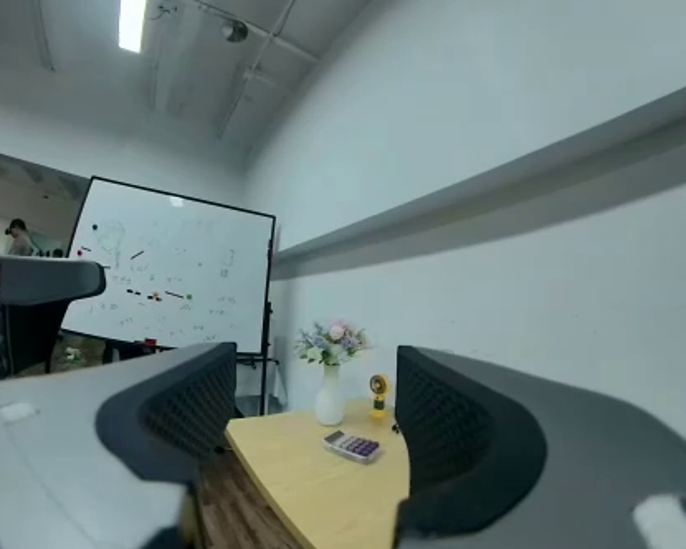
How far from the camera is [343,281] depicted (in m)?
1.279

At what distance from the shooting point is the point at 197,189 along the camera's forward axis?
2.315 m

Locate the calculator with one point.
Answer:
[354, 448]

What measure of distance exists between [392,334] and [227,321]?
89.7cm

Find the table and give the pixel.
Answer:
(318,501)

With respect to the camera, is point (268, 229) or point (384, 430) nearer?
point (384, 430)

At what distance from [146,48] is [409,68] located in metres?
2.569

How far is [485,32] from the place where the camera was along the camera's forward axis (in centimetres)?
54.3

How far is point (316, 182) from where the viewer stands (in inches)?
51.27

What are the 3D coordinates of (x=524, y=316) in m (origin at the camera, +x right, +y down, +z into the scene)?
(0.510, 0.136, 0.646)

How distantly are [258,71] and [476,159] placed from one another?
6.486 feet

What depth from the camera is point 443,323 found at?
84.6 cm

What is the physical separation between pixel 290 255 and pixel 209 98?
207.6 cm

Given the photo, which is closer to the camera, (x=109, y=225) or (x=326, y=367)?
(x=326, y=367)

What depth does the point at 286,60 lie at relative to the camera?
1.504 meters

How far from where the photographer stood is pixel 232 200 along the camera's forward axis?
2543 millimetres

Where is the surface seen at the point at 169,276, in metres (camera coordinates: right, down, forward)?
(-0.933, 0.048, 1.177)

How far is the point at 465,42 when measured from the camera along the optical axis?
0.606m

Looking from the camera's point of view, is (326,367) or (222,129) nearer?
(326,367)
